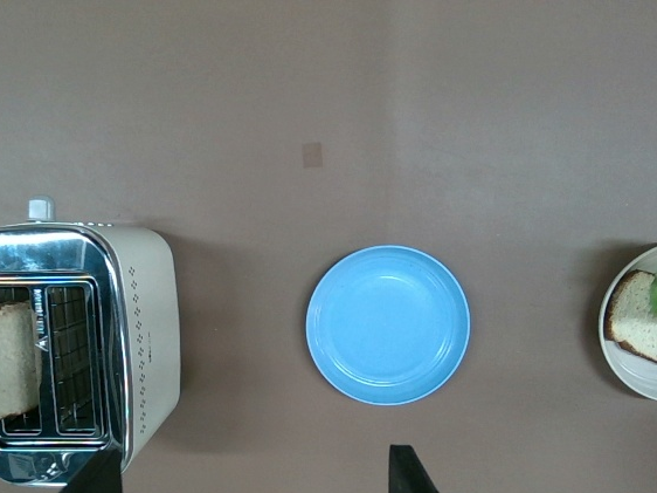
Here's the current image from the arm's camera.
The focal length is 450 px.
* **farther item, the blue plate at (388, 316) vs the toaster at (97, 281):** blue plate
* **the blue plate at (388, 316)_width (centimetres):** 20
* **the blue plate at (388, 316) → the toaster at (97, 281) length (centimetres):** 34
